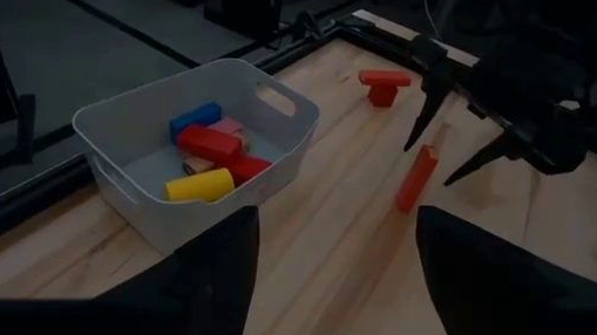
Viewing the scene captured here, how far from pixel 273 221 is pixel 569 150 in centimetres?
27.1

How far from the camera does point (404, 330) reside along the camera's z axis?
1.035 feet

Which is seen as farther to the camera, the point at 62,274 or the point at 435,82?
the point at 435,82

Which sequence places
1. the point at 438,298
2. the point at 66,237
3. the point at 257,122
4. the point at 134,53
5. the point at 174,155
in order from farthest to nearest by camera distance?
the point at 134,53, the point at 257,122, the point at 174,155, the point at 66,237, the point at 438,298

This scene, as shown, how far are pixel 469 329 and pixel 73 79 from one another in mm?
2186

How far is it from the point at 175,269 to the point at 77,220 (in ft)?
1.049

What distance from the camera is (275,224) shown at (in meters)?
0.372

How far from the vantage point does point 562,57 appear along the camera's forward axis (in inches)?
11.67

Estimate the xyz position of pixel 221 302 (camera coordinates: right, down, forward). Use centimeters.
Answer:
(-1.5, 2.6, 7.4)

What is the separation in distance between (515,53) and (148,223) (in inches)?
12.94

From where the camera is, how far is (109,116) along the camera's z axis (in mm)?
340

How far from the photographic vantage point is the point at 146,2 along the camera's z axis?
2.642 meters

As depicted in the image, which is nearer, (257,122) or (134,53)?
(257,122)

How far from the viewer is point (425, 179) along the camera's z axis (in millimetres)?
386

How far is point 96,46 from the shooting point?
2128 millimetres

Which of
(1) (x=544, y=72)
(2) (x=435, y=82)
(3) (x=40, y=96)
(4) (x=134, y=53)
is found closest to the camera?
(1) (x=544, y=72)

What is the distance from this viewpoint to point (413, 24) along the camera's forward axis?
3.096 m

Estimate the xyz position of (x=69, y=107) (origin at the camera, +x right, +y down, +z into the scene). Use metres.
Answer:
(-1.033, -0.273, 1.721)

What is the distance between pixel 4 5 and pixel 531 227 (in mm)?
2933

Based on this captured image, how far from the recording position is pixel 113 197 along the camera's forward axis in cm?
33.0

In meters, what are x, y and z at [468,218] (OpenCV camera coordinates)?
(0.193, 0.058, 0.425)

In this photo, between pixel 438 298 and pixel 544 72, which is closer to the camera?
pixel 438 298

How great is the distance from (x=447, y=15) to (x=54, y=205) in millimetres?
3051
